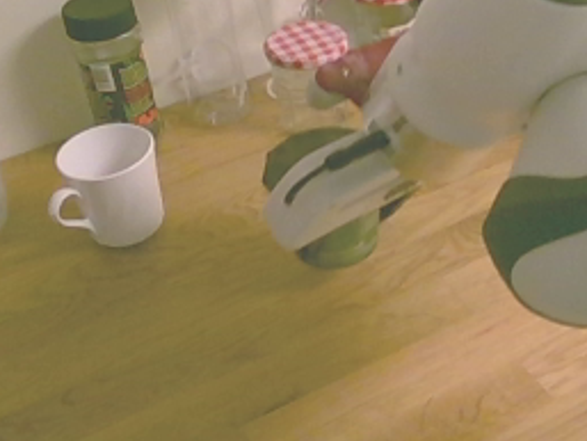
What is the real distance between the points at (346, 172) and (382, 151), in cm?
3.1
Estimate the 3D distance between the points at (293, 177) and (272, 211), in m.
0.041
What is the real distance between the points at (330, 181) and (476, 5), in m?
0.151
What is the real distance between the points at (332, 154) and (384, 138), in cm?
3.8
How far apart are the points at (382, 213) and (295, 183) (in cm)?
19.3
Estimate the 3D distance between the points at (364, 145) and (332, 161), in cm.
2.5
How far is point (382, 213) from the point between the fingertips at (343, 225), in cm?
3.4
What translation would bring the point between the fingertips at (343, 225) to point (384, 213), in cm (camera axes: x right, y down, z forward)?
3.4, -0.9, 0.6
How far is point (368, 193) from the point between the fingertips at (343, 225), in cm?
14.6
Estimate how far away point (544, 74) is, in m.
0.472
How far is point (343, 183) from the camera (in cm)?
54.5
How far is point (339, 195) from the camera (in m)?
0.544
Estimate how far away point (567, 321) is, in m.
0.454
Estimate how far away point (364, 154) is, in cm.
54.4
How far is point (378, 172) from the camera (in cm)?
55.9
